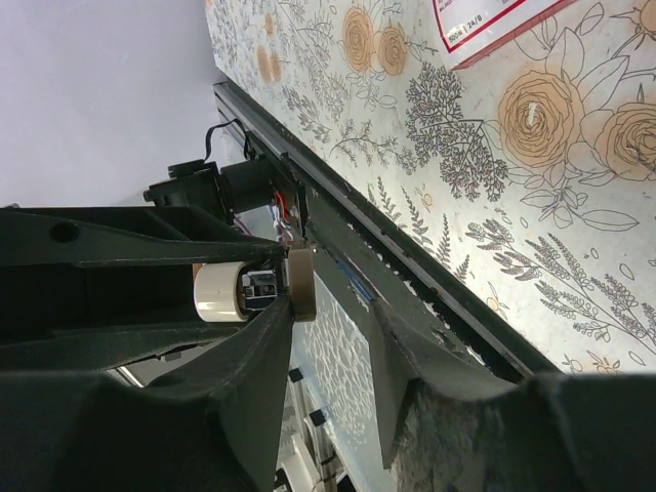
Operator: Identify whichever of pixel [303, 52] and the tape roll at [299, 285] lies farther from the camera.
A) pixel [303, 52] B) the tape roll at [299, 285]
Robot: A
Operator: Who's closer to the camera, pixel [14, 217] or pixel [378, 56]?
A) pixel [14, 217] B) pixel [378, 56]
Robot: A
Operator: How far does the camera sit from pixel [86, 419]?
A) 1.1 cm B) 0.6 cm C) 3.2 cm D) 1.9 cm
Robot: C
